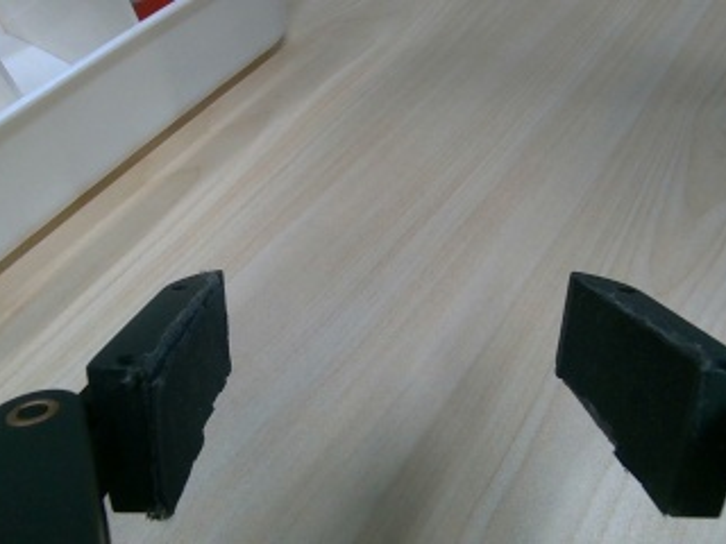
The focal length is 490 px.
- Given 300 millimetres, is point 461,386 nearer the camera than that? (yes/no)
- Yes
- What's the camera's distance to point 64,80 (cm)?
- 14.8 centimetres
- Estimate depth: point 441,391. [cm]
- 15.1 centimetres
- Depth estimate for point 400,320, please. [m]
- 0.164 metres
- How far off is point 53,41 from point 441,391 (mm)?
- 236 millimetres
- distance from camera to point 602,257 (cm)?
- 17.7 centimetres
